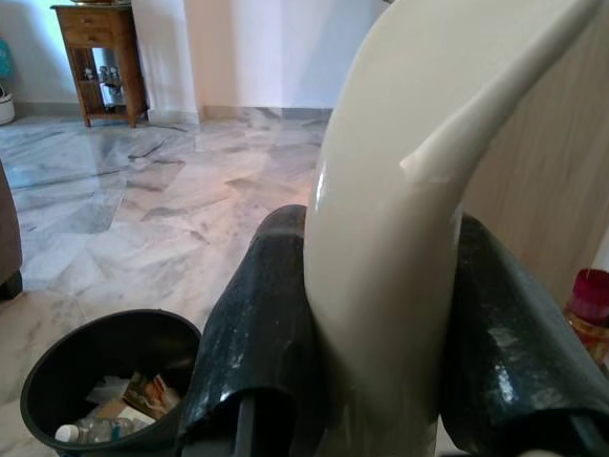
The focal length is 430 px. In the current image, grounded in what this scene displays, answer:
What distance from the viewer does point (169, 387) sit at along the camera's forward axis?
866 mm

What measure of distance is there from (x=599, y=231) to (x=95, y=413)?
1.12m

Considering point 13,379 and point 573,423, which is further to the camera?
point 13,379

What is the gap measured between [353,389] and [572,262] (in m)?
1.15

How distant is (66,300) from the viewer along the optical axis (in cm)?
127.1

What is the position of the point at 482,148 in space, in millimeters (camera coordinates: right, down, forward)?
(36, -16, 86)

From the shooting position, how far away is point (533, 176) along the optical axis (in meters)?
0.91

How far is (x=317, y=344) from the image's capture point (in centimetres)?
6.2

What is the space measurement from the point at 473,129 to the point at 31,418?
0.79m

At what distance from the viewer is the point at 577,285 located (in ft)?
2.87

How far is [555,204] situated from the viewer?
3.073ft

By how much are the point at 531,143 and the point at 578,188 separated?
6.18 inches

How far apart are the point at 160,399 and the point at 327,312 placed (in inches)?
34.84

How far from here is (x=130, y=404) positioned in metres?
0.80

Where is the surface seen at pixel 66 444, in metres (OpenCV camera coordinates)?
(-0.333, 0.303, 0.600)

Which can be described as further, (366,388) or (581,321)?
(581,321)

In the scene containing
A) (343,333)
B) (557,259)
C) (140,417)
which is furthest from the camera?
(557,259)

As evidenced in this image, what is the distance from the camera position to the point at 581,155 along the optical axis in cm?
87.4

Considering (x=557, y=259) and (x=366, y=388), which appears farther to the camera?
(x=557, y=259)

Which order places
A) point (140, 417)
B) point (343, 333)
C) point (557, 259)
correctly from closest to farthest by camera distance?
point (343, 333) → point (140, 417) → point (557, 259)

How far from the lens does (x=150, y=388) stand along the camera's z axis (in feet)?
2.79

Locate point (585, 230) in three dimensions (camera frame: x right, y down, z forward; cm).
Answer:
(64.6, 0.4, 96.2)

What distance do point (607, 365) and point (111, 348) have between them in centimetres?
107.5
